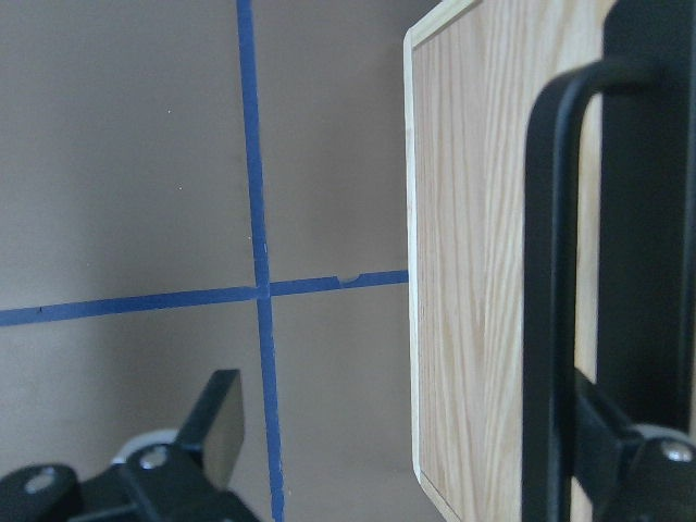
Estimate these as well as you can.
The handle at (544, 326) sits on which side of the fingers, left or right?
Right.

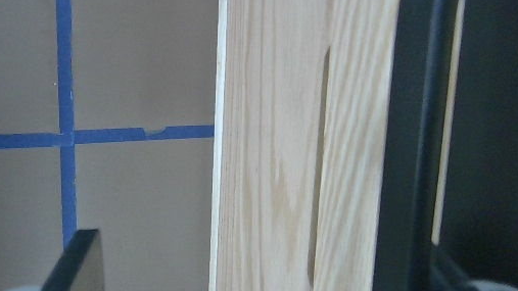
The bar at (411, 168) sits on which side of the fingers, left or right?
Right.

